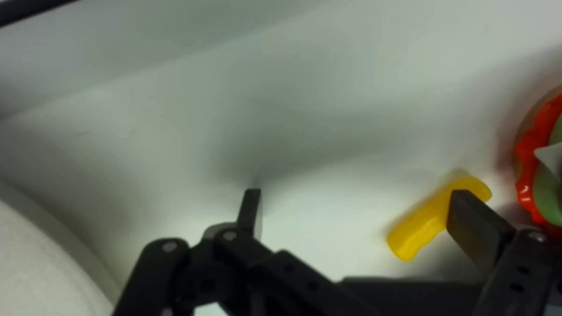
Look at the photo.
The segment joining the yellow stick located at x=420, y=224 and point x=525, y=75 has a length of 8.1 cm.
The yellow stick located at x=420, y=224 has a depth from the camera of 16.6 cm.
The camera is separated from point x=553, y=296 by 11.2 cm.
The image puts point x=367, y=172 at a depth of 16.3 cm.
